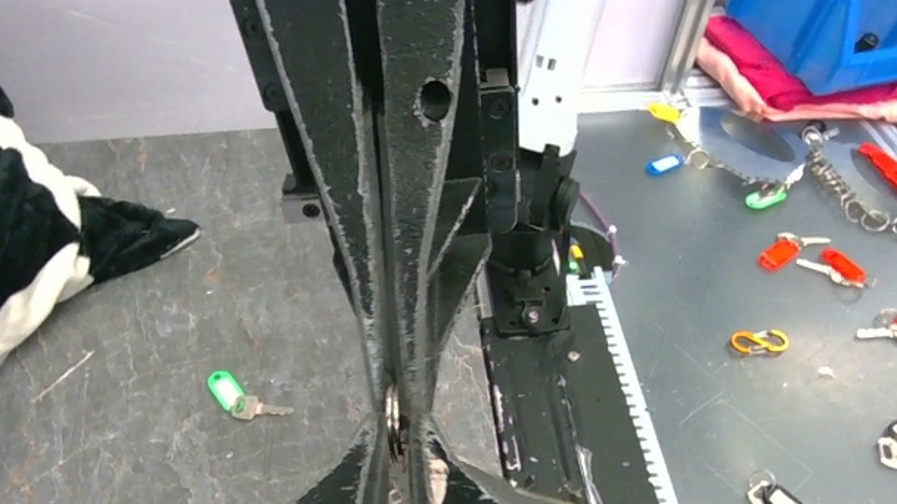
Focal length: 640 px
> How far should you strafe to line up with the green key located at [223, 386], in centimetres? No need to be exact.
left: 16
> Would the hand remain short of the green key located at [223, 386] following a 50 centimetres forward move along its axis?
No
